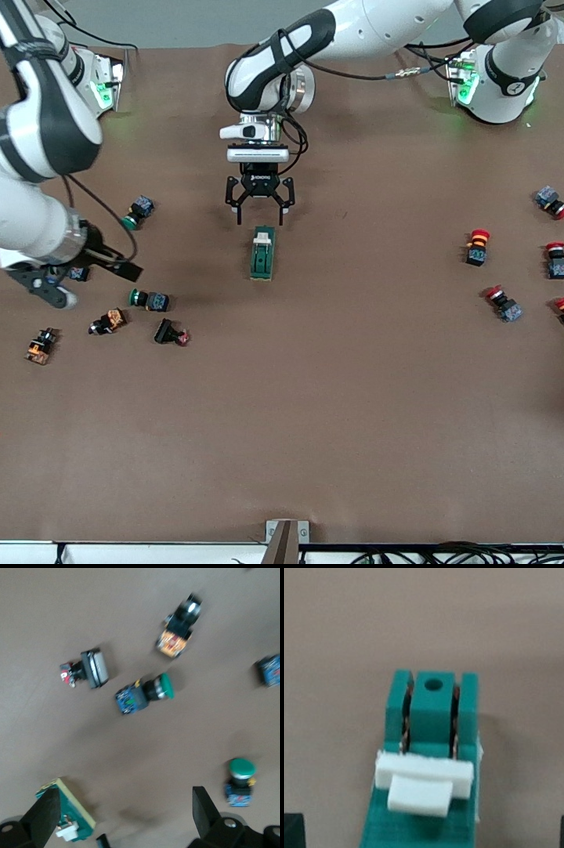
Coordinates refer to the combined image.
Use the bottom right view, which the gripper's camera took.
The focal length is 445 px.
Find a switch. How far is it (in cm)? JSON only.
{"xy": [422, 822], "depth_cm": 17.0}
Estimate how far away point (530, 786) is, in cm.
22.0
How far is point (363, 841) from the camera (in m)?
0.17
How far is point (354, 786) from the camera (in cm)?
22.1
